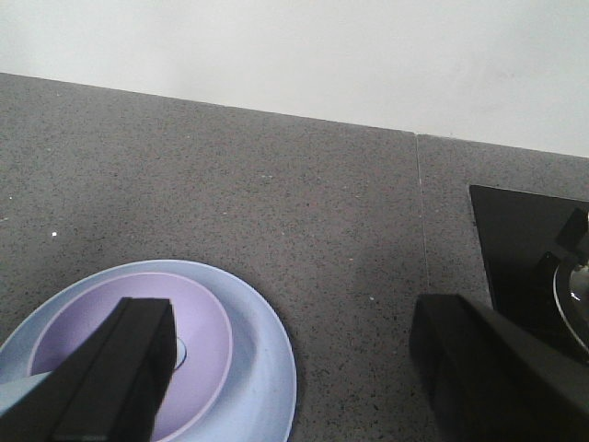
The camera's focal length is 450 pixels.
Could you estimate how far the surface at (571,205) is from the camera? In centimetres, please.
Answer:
approx. 53.2 centimetres
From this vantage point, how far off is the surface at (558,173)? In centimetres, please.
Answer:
approx. 58.1 centimetres
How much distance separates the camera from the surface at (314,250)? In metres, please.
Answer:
approx. 0.461 metres
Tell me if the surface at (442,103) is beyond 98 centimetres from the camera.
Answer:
no
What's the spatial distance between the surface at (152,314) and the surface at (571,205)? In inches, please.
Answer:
approx. 22.0 inches
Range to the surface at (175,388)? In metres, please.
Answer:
approx. 0.345 metres
